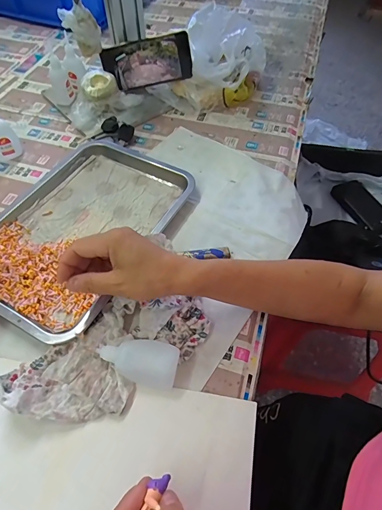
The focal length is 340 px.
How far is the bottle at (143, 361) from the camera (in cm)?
36.0
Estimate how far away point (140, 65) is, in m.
0.63
